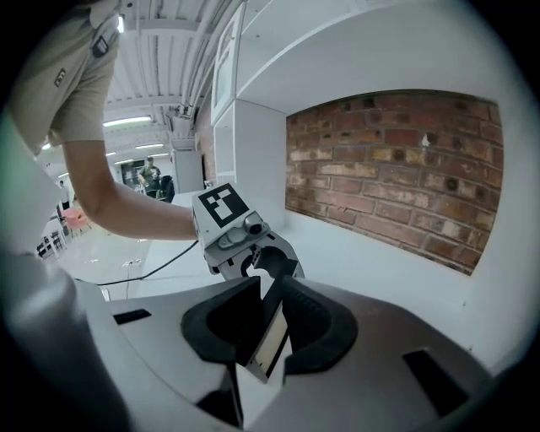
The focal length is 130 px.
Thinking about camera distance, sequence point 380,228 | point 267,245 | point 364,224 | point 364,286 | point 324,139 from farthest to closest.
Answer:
1. point 324,139
2. point 364,224
3. point 380,228
4. point 364,286
5. point 267,245

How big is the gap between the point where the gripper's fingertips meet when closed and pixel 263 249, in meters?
0.08

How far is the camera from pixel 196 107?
2.35 meters

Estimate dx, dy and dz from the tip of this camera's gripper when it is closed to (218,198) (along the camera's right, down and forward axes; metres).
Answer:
(-0.062, -0.075, 0.058)

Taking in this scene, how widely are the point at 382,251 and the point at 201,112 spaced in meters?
3.60

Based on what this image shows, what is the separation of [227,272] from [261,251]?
6.0 centimetres

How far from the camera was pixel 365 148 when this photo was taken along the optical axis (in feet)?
1.11

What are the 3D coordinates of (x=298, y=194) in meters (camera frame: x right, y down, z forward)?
(0.143, -0.103, 0.631)

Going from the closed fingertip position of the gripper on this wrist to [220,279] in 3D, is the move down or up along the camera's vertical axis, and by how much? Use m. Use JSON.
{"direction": "down", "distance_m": 0.125}

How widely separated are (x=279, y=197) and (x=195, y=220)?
437mm

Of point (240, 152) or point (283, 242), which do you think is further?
point (240, 152)

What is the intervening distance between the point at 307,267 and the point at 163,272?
0.45 m

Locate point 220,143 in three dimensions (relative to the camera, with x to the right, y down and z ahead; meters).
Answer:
(-0.256, -0.369, 0.589)

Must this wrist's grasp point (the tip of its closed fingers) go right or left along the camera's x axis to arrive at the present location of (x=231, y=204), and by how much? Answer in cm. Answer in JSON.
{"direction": "left", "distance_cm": 4.6}

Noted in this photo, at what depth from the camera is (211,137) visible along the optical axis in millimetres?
1718

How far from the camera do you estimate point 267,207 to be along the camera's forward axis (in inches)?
20.85

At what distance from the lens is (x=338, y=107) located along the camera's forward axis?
0.36 metres

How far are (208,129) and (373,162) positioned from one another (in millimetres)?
2358

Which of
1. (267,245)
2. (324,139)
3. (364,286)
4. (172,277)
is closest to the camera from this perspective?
(267,245)

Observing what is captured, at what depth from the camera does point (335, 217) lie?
0.49 meters

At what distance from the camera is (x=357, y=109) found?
0.32 meters

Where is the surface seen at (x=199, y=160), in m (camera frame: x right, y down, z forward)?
(-1.447, -1.114, 2.316)

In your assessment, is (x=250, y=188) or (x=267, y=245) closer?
(x=267, y=245)

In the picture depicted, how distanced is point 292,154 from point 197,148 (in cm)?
321.7

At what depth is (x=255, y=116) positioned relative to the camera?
39.0 cm

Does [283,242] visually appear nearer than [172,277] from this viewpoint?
Yes

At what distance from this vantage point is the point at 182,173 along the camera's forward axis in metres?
2.19
